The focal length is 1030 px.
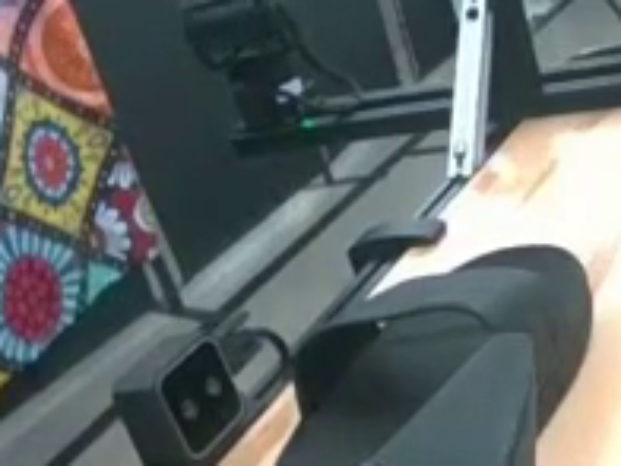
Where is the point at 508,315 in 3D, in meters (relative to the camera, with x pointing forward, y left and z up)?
(0.402, -0.079, -0.033)

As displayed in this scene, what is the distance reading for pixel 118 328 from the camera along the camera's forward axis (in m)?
2.691

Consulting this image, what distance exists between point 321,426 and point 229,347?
0.345 ft

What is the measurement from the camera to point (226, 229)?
3095mm

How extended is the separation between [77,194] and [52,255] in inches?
6.39

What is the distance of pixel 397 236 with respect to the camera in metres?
0.655

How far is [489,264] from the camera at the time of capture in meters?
0.485

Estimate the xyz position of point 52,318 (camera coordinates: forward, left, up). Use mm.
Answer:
(2545, 580, -195)

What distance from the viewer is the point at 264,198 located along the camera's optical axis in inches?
128.22

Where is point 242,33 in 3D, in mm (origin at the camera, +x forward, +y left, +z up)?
(908, 55, 173)

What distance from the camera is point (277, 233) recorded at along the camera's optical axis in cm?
332.1

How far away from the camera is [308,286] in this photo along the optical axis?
297.3cm

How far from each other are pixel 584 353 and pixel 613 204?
0.535 ft

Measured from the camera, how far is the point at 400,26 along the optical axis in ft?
11.748

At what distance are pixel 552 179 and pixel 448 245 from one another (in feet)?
0.314

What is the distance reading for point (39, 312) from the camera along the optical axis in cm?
252.1
